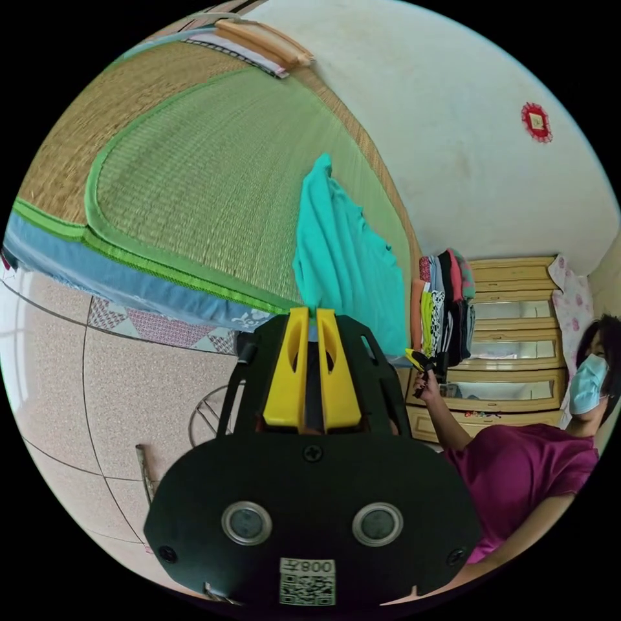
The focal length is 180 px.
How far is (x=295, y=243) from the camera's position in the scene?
0.40 metres

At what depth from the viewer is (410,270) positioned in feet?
4.53

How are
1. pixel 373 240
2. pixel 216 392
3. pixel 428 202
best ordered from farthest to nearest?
pixel 428 202, pixel 216 392, pixel 373 240

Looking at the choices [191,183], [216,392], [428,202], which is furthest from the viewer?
[428,202]

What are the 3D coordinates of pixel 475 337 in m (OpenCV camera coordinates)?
(2.122, 0.287, 1.792)

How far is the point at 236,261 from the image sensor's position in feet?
0.94

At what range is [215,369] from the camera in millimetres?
1005

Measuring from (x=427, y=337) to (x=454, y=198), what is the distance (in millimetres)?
1379

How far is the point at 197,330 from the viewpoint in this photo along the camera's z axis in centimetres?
92.2

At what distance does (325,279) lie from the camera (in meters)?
0.43

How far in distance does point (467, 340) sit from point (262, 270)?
197.8 centimetres

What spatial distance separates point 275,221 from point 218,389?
1061mm

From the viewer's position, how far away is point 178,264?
0.21 m

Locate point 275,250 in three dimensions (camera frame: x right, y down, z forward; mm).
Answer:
(-76, -136, 358)

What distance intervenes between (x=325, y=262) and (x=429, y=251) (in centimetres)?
244.3

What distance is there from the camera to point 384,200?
985 millimetres

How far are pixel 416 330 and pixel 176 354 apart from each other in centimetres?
164.6

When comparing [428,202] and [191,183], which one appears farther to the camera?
[428,202]

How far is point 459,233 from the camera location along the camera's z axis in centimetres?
162.5

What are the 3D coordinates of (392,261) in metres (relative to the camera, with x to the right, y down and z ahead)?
(0.426, -0.291, 0.884)

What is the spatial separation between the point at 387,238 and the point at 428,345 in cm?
88.0

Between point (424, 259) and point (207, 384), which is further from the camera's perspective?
point (424, 259)

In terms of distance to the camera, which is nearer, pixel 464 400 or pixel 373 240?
pixel 373 240
